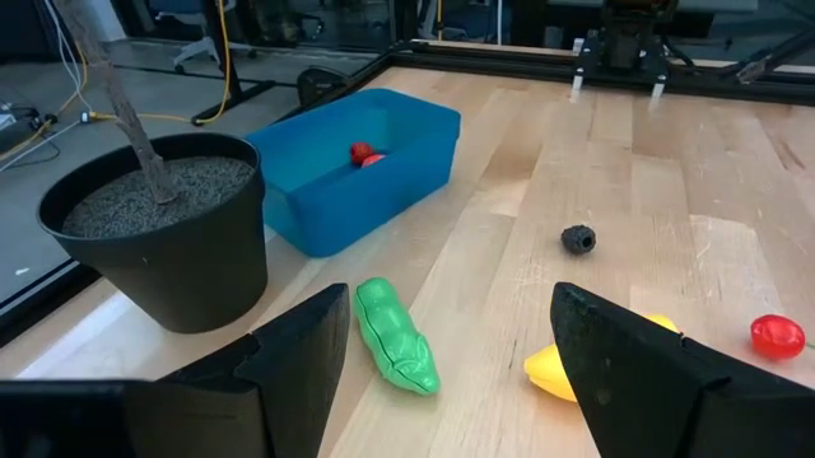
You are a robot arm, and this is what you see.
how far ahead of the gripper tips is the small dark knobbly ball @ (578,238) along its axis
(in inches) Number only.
7.7
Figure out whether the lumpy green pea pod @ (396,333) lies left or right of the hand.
left
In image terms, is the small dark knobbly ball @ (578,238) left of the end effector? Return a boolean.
False
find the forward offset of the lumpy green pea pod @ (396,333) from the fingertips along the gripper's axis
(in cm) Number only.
10.4
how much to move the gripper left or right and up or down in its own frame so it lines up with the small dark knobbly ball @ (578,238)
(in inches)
4.6 right / 2.2 down
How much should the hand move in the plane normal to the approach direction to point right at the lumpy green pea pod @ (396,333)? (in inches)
0.7 left / 3.1 down
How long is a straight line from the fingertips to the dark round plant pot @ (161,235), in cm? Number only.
16.7
